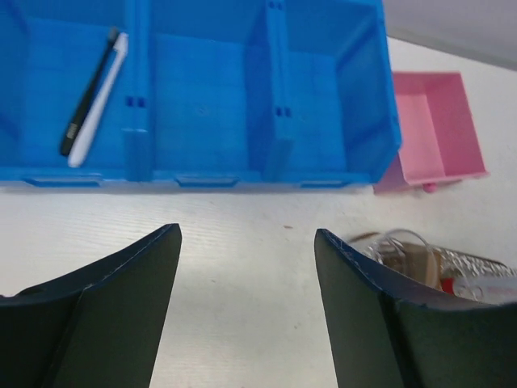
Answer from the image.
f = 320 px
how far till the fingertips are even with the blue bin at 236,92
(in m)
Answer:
0.322
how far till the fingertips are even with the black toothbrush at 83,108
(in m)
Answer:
0.245
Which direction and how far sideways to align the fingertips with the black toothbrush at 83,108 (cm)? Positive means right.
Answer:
-21.2
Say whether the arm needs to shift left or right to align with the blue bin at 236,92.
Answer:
left
